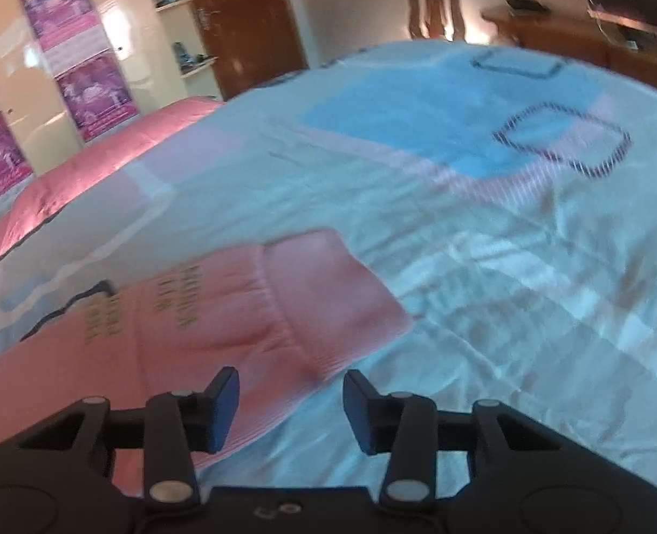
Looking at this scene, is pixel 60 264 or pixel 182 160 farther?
pixel 182 160

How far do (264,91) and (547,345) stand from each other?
457 mm

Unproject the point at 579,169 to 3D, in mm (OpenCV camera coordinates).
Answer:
(165, -65, 218)

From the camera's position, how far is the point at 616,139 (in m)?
0.232

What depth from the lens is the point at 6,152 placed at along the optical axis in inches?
68.38

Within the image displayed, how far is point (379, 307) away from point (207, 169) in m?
0.232

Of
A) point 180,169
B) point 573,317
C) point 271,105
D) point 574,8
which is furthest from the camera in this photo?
point 574,8

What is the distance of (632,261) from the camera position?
160 millimetres

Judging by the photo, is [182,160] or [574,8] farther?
[574,8]

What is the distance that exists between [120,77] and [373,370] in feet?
8.586

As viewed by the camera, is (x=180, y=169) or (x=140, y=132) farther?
(x=140, y=132)

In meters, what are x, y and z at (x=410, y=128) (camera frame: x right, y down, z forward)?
(0.066, -0.110, 0.301)

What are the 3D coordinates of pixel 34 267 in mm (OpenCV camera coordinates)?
(-273, -2, 299)

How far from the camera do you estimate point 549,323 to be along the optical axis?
15.2 centimetres

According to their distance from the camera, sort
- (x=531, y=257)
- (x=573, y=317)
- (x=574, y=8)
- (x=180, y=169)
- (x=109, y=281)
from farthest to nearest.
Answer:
1. (x=574, y=8)
2. (x=180, y=169)
3. (x=109, y=281)
4. (x=531, y=257)
5. (x=573, y=317)

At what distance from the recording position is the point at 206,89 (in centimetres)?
266.1

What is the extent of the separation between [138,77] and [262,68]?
122.5cm

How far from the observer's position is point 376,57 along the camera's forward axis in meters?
0.464

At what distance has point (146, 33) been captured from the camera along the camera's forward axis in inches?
80.11

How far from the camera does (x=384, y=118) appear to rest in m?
0.323

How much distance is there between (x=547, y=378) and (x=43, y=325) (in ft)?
0.980

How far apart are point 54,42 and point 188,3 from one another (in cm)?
114.3

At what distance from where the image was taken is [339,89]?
1.333 ft
